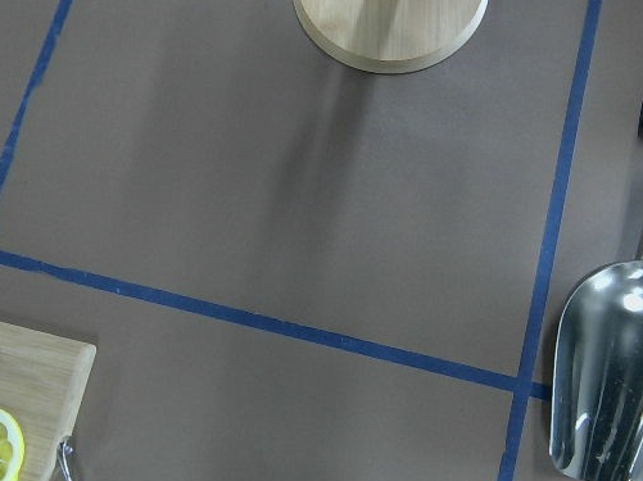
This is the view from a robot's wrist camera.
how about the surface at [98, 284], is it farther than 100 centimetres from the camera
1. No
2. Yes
1
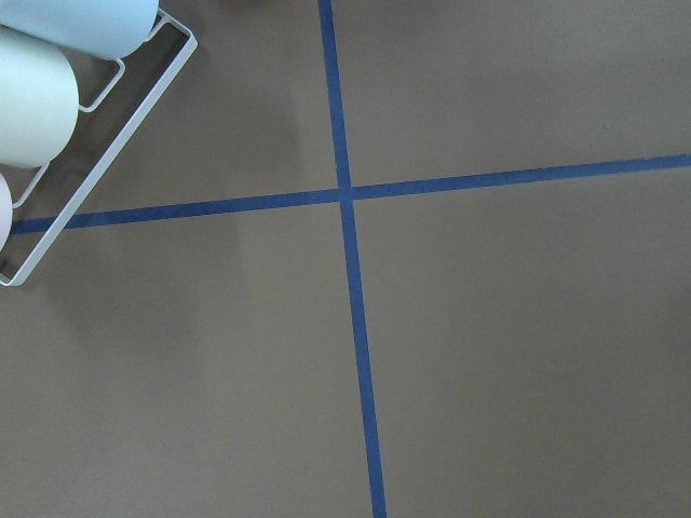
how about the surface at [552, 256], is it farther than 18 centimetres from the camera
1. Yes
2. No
1
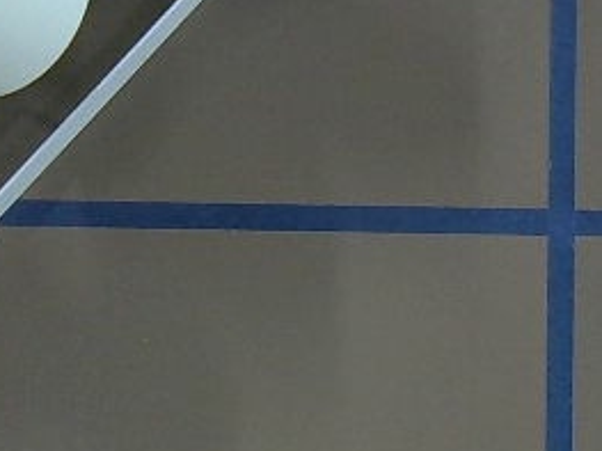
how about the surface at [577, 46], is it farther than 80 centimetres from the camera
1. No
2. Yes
1
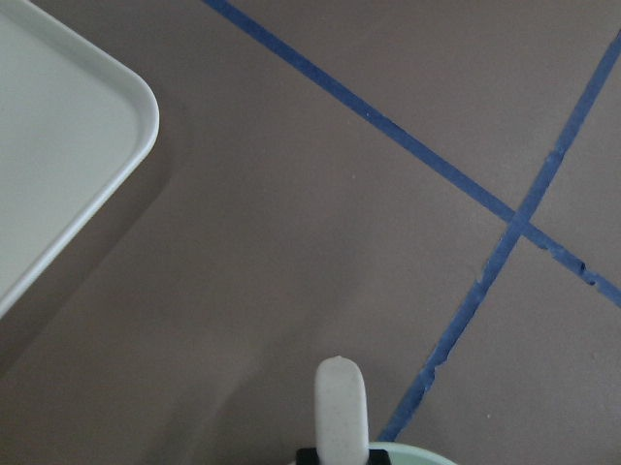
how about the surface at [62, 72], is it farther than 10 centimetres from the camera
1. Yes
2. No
1
